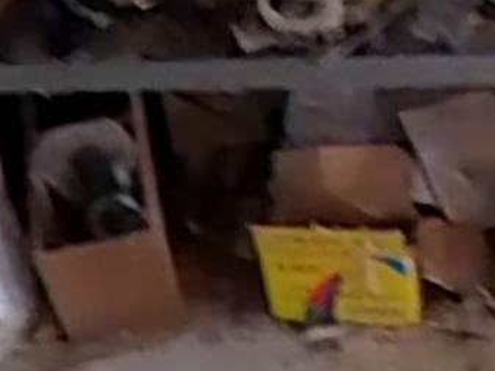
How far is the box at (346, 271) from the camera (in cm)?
192.7
